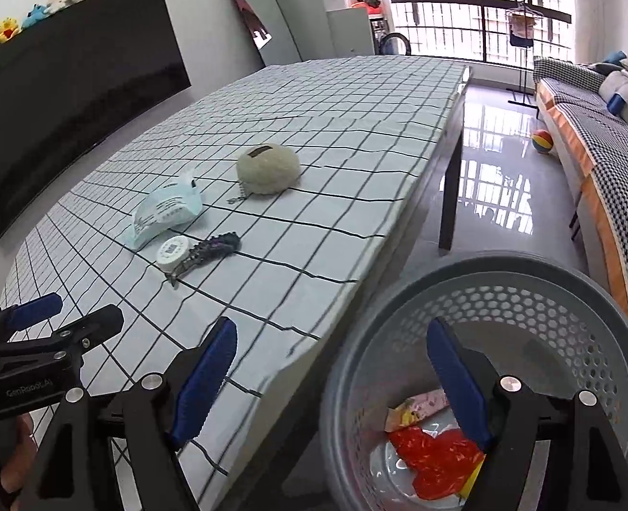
the point at [88, 224] camera range: 39.0 cm
viewer distance to the point at [294, 233]: 24.9 cm
the point at [328, 461] or the point at [196, 160] farther away: the point at [196, 160]
the point at [151, 212] distance from viewpoint: 27.6 cm
the point at [294, 233] to the point at [88, 224] dist: 39.5 cm
the point at [328, 332] vs the point at [561, 172] closest: the point at [328, 332]
